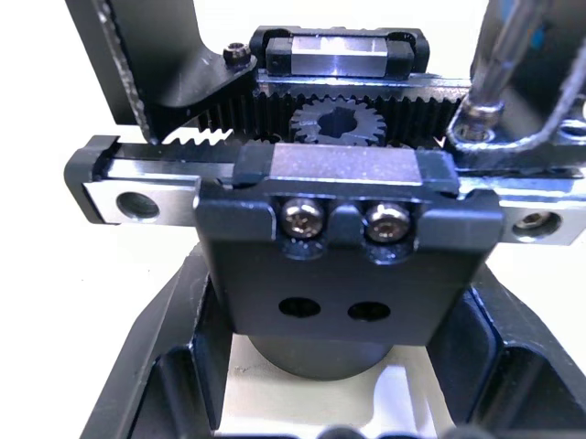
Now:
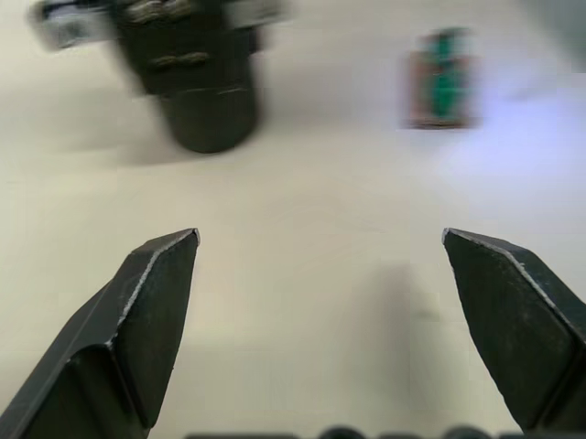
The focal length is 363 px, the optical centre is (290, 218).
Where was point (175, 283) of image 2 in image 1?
on the gripper
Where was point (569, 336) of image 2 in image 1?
on the gripper
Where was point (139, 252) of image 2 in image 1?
on the gripper
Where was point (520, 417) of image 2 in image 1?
on the gripper
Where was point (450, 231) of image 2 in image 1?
out of view
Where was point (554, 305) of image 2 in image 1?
on the gripper
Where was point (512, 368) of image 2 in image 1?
on the gripper
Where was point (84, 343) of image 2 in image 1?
on the gripper
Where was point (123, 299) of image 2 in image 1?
on the gripper
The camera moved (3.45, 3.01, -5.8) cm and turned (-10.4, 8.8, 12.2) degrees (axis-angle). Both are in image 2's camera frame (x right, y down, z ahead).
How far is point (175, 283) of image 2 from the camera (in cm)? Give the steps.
In image 1: it moves with the camera, so can't triangulate
Estimated depth ~ 8.2 cm
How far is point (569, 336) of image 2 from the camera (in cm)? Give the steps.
In image 1: it moves with the camera, so can't triangulate
Estimated depth ~ 5.8 cm
